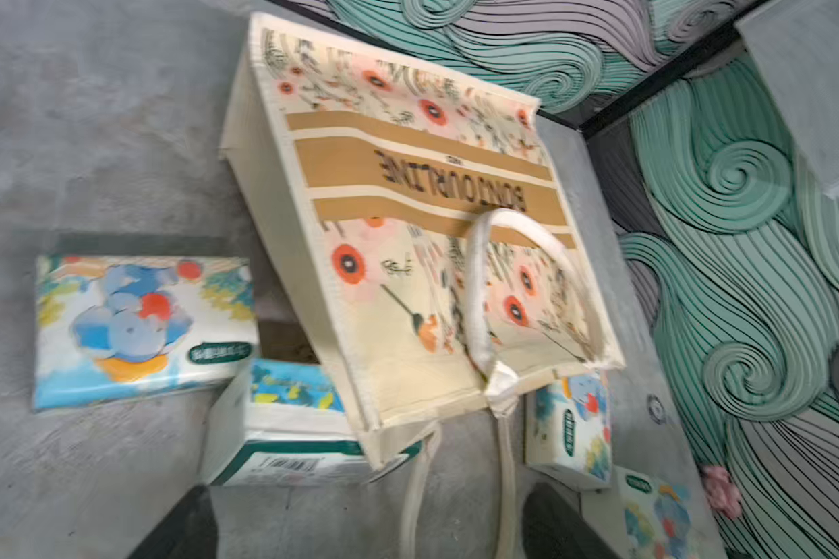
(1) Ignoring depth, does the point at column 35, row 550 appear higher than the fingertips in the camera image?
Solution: No.
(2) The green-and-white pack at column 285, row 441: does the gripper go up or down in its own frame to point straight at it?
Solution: Down.
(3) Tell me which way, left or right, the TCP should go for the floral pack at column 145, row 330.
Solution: Left.
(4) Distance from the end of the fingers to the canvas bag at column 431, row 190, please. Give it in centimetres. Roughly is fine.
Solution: Approx. 31 cm.
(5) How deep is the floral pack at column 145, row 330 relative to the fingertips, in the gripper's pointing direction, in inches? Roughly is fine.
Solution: Approx. 7 in.
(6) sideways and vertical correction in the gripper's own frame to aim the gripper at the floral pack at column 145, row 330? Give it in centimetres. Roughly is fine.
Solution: Left by 15 cm; down by 10 cm.
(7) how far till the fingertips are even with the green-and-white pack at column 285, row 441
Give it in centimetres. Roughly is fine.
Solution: Approx. 15 cm.
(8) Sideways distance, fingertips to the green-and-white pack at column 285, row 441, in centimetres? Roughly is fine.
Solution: Left by 6 cm.
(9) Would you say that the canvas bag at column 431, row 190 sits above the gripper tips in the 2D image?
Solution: Yes.
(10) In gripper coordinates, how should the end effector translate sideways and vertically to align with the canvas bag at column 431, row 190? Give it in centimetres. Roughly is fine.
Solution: Right by 5 cm; down by 5 cm.
